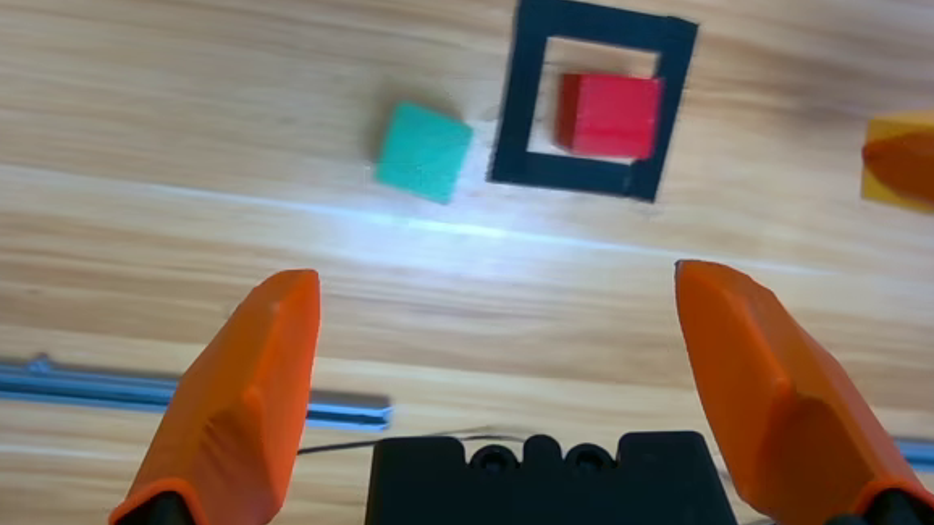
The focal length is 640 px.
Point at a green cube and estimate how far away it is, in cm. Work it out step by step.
Pixel: (424, 152)
Edge pixels: (409, 193), (436, 110)
Size in the image = √((436 - 409)² + (193 - 110)²) = 87 px
True size ≈ 4.2 cm
Distance from the camera = focal length · true size / size in the image = 640 · 4.2 / 87 = 30.9 cm
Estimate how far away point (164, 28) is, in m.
0.32
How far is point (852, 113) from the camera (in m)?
0.37
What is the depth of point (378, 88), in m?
0.34
